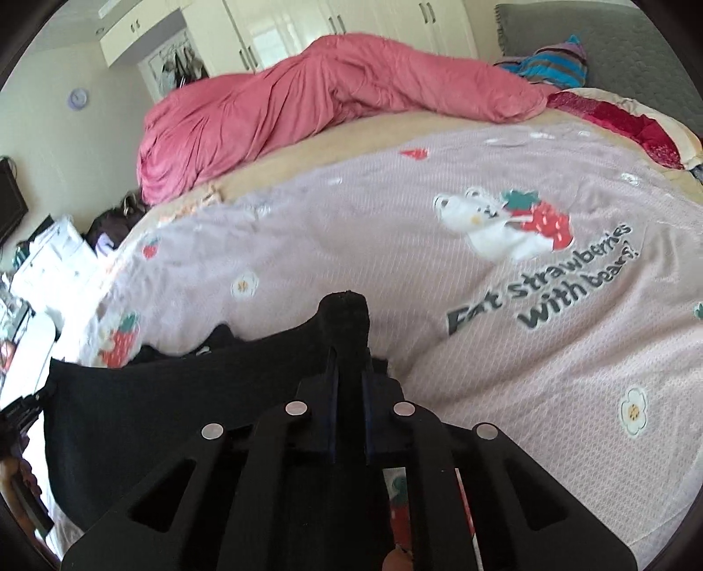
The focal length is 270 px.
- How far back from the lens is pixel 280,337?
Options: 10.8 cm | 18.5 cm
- 18.5 cm
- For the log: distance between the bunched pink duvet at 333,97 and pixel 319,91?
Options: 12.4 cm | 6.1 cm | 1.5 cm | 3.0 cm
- 6.1 cm
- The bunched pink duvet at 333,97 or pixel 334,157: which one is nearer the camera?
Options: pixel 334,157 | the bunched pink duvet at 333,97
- pixel 334,157
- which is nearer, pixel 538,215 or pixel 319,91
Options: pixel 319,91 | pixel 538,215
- pixel 538,215
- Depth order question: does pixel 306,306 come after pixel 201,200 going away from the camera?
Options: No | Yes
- No
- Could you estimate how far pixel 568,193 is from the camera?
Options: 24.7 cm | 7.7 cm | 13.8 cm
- 24.7 cm
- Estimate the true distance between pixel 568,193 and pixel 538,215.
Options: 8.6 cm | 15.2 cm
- 8.6 cm
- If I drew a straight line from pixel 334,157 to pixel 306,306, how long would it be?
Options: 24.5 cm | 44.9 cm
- 44.9 cm
